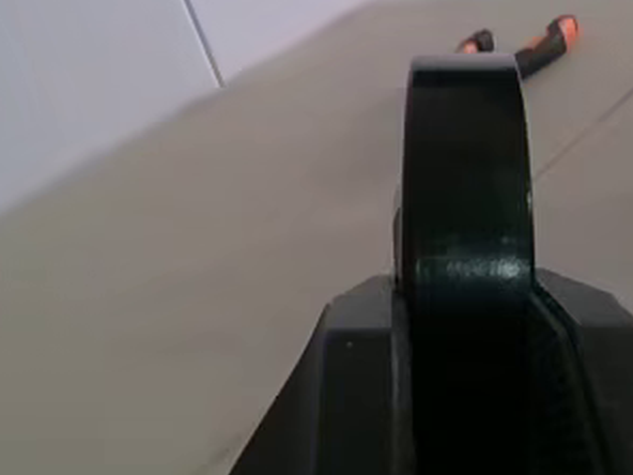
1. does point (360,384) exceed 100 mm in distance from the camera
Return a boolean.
False
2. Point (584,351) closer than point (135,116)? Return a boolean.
True
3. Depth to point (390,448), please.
64 mm.
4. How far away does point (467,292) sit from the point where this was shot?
82 mm.
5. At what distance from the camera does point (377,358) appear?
71 mm.
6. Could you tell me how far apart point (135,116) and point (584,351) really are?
611 mm.
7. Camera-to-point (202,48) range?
681 mm.
